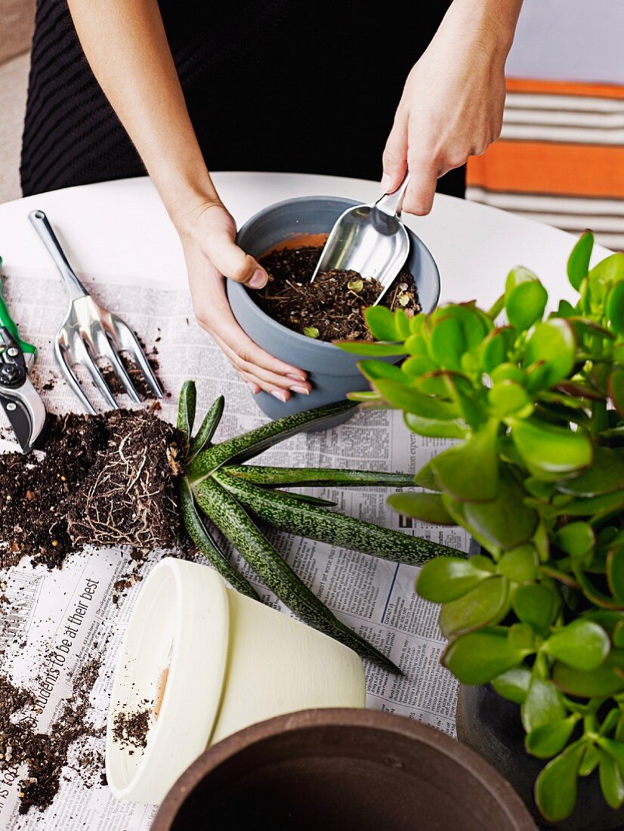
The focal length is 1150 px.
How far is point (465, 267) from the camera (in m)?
0.92
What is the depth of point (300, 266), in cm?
83.9
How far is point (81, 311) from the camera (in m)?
0.89
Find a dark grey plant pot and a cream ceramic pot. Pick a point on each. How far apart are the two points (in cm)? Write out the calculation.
Dark grey plant pot: pixel (293, 344), depth: about 76.5 cm
Cream ceramic pot: pixel (211, 674), depth: about 64.7 cm
Gap across the image: about 19.8 cm
Depth gap = 76.5 - 64.7 = 11.8 cm
Straight-line distance = sqrt(gap across the image^2 + depth gap^2) = sqrt(19.8^2 + 11.8^2) = 23.0 cm
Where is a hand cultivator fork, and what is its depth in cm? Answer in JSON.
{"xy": [91, 332], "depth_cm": 88.4}
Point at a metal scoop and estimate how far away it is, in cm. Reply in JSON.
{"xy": [369, 241], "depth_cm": 82.5}
